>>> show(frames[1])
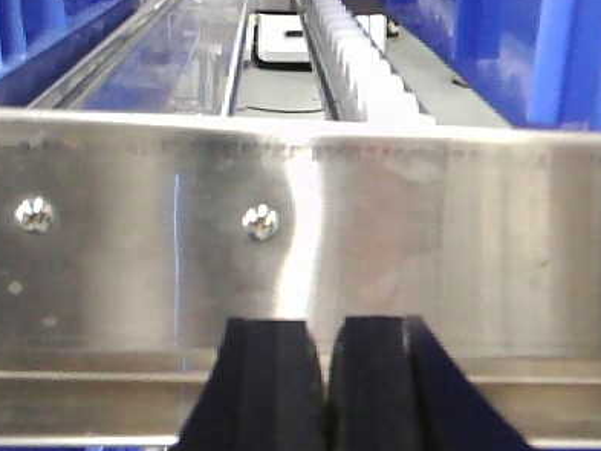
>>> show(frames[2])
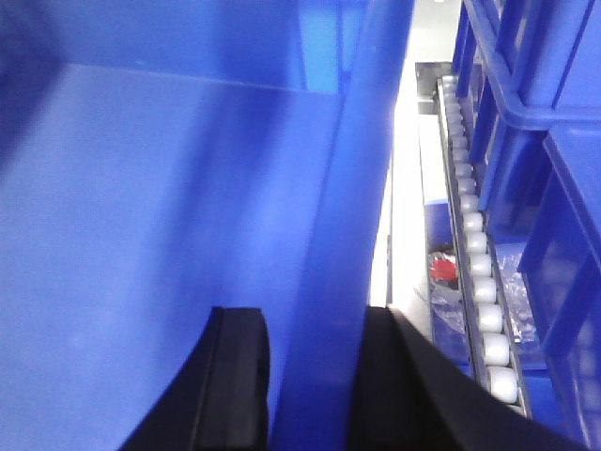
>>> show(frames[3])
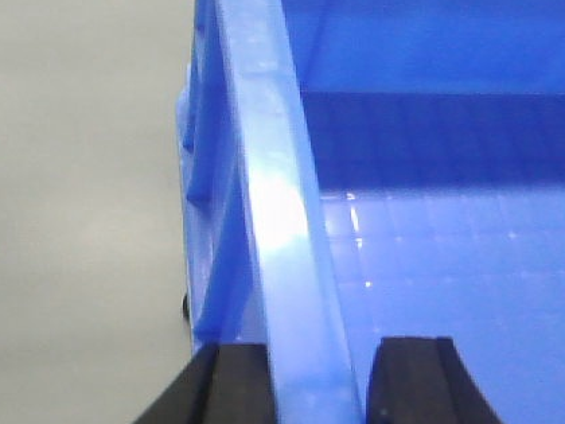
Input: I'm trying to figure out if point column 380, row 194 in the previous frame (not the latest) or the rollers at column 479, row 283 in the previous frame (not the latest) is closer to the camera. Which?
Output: point column 380, row 194 in the previous frame (not the latest)
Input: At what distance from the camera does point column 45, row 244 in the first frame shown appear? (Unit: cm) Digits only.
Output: 21
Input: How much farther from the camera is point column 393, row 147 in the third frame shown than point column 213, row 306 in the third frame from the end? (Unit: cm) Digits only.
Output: 12
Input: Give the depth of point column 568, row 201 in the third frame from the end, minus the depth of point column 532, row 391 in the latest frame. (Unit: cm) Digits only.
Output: -8
